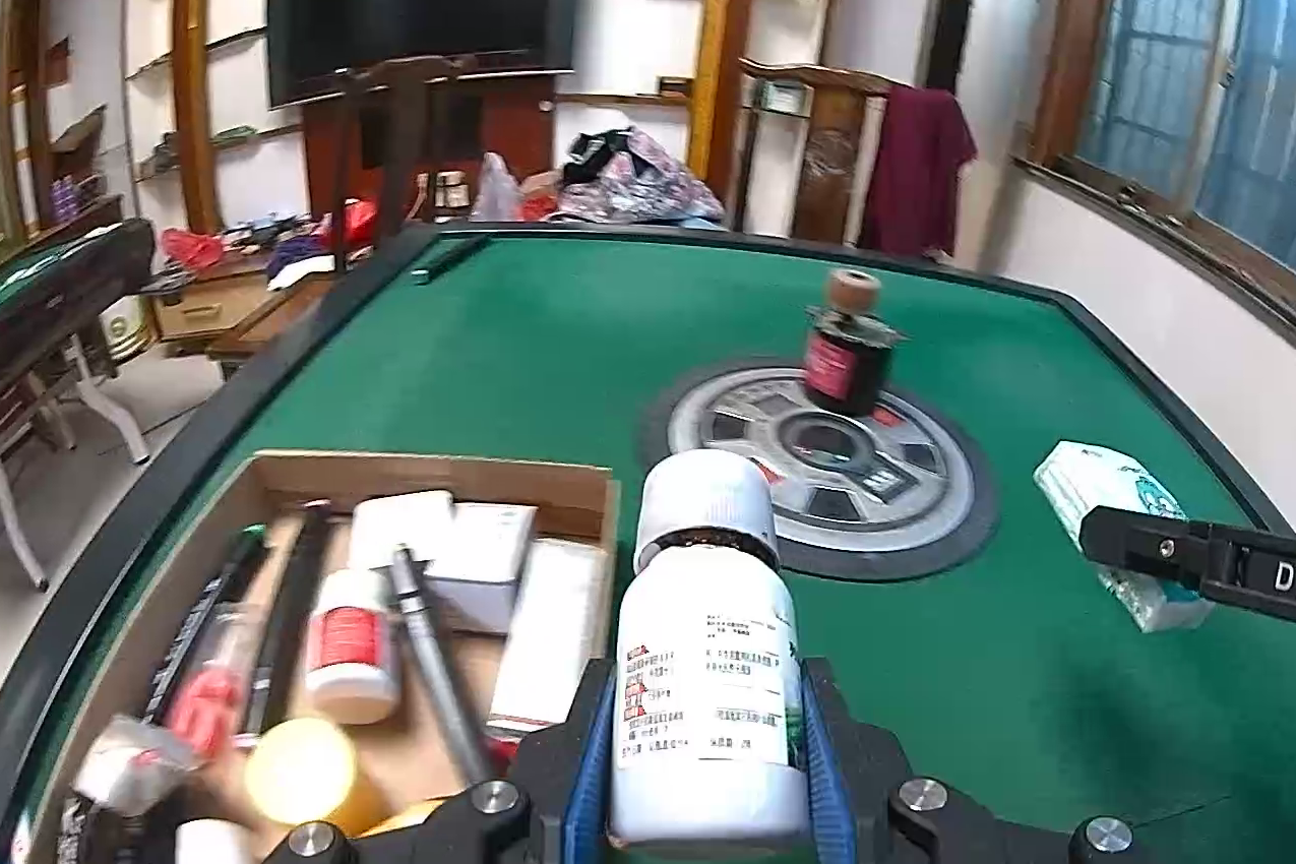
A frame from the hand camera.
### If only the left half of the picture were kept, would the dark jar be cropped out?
yes

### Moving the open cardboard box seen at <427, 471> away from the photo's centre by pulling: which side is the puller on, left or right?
left

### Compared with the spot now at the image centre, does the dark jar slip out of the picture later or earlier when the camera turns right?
later

